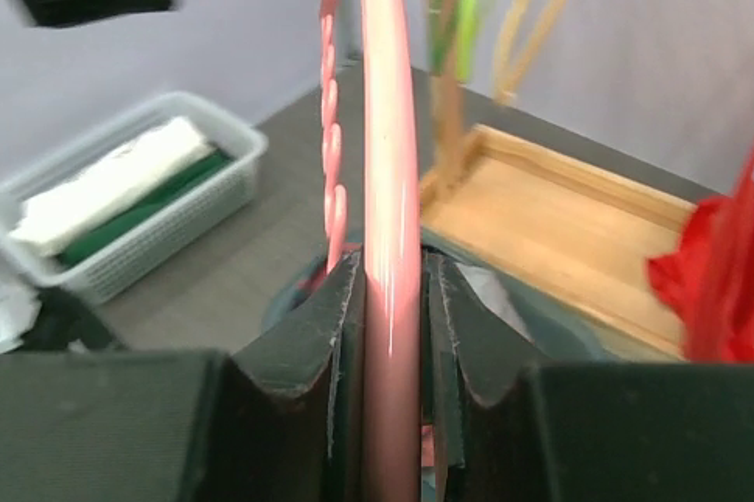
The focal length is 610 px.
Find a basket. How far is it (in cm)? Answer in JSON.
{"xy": [128, 258], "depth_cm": 79.1}
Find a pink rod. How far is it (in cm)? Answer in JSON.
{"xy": [390, 406], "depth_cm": 10.2}
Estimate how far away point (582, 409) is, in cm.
3.2
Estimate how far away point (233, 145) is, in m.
0.940
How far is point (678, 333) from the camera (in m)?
0.724
